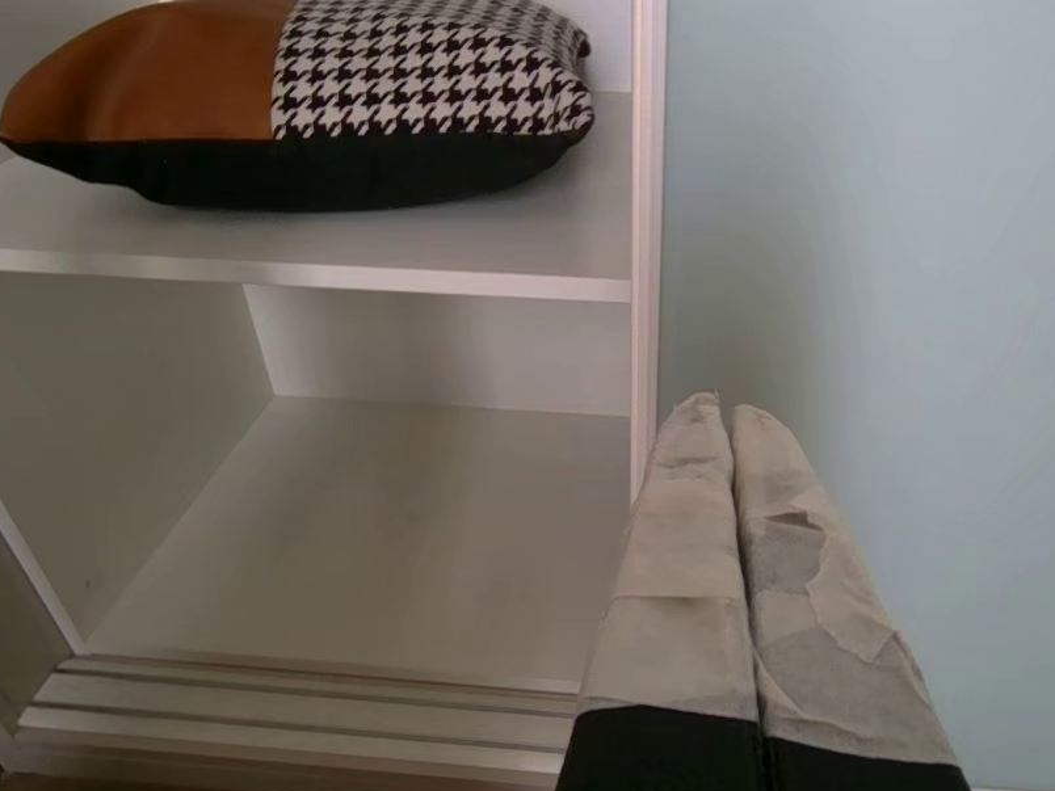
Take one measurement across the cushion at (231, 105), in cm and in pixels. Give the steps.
Real span ≈ 39.2 cm
Edge pixels: (4, 105), (592, 105)
Span in the image = 592 − 4 = 588 px
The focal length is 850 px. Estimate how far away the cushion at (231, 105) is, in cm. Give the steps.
Depth = focal length × real span / span in the image = 850 × 39.2 / 588 = 56.7 cm
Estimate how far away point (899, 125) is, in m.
0.426
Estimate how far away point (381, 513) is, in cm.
101.8
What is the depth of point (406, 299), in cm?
108.0
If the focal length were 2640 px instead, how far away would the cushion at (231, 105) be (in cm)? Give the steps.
Depth = focal length × real span / span in the image = 2640 × 39.2 / 588 = 176.0 cm
